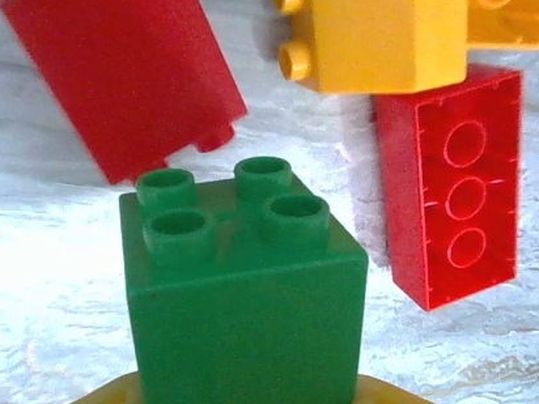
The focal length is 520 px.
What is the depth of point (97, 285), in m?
0.143
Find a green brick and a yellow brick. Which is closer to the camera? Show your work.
Green brick: at (247, 275), depth ≈ 6.2 cm
Yellow brick: at (374, 7), depth ≈ 10.8 cm
Compare the depths: 6.2 < 10.8
Closer to the camera: green brick
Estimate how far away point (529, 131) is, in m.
0.165
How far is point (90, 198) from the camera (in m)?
0.133
